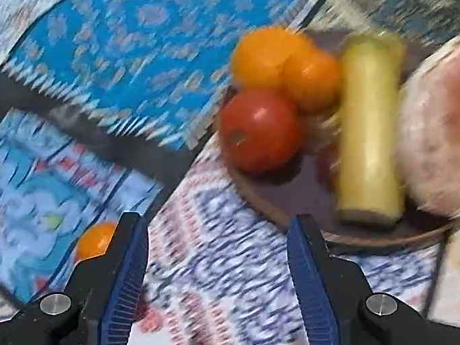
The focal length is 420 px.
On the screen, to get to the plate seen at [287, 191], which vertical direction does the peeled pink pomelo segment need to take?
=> Down.
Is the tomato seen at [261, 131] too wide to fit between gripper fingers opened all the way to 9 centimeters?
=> No.
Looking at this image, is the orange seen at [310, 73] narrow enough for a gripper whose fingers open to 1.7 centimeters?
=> No.
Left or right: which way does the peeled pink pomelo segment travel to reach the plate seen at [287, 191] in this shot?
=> Left.
